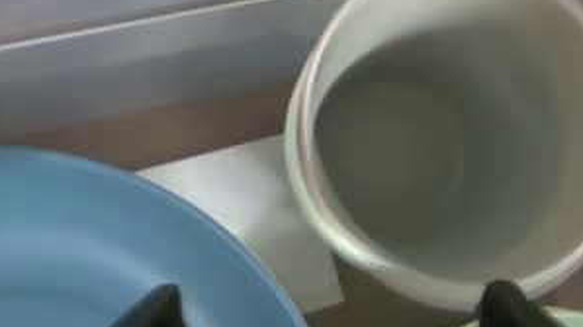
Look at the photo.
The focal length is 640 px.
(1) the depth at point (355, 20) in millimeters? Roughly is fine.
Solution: 145 mm
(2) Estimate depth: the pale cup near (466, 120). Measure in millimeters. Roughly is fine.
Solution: 265 mm
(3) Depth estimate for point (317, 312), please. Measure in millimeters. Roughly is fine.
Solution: 261 mm
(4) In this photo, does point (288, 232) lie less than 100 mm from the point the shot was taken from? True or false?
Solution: false
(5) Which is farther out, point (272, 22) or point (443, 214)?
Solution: point (443, 214)
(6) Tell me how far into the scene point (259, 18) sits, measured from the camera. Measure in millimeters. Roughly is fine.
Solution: 190 mm
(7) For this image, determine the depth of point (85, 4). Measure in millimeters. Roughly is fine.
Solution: 154 mm
